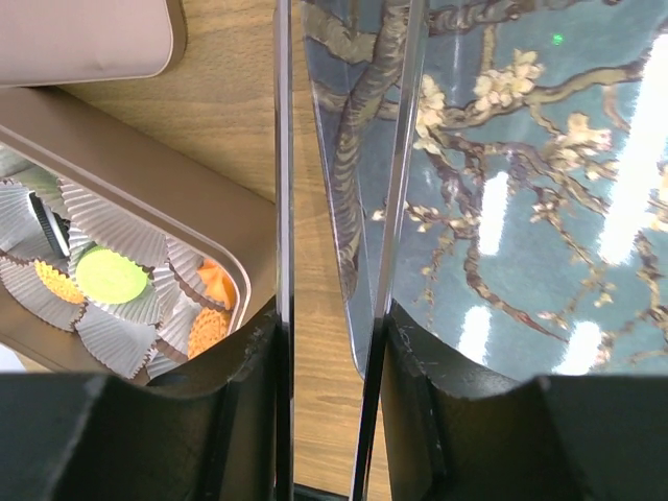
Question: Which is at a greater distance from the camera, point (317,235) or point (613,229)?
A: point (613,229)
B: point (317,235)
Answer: B: point (317,235)

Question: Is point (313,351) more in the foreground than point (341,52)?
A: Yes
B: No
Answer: B: No

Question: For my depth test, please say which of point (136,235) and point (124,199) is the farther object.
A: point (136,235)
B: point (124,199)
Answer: A: point (136,235)

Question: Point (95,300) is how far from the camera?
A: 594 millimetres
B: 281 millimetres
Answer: B: 281 millimetres

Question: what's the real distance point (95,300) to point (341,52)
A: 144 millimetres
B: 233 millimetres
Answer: B: 233 millimetres

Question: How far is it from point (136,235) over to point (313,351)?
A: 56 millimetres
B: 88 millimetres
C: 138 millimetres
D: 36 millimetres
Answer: C: 138 millimetres

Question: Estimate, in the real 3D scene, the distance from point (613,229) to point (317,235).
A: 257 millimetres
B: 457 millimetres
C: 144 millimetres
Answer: C: 144 millimetres

